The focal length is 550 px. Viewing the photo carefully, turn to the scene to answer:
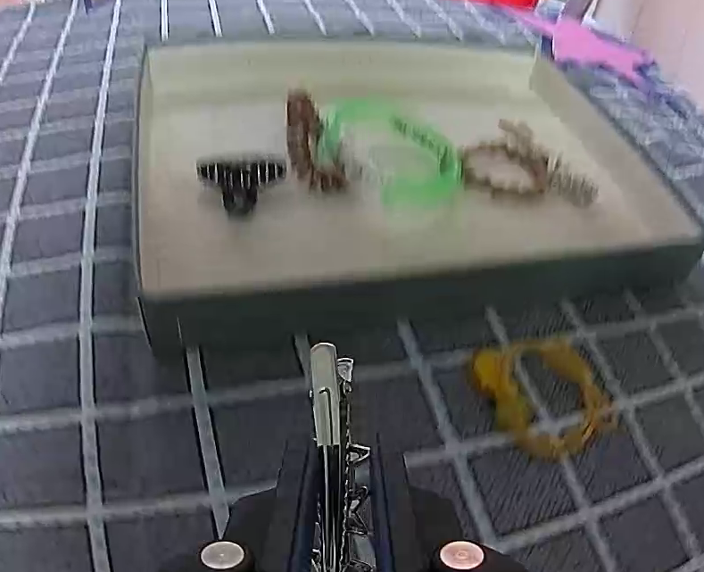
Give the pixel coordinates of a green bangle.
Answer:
(411, 158)

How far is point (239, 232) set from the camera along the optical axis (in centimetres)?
24.7

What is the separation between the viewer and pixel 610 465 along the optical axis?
0.197m

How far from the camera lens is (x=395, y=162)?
0.978ft

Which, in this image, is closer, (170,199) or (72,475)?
(72,475)

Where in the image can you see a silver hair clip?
(331, 421)

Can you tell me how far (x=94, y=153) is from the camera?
0.277 metres

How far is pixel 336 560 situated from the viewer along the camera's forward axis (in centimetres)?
11.9

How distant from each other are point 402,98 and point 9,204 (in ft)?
0.815

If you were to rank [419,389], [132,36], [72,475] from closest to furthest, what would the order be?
[72,475]
[419,389]
[132,36]

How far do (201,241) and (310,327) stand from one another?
0.224 ft

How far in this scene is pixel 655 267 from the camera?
0.845 feet

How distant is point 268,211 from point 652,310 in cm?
20.3

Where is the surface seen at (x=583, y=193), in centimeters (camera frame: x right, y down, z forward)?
(13.8, -5.6, 30.5)

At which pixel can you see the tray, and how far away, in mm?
[411, 287], 211 mm

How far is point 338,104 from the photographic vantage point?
1.086ft

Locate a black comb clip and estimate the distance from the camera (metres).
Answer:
[242, 180], 0.249 metres

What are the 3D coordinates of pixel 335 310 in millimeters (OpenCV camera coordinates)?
(-6, 10, 210)

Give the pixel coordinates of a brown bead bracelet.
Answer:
[309, 140]

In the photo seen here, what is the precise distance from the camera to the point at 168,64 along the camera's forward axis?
1.026ft

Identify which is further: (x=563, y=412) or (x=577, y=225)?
(x=577, y=225)

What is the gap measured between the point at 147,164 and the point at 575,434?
0.780ft

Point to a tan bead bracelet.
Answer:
(509,167)
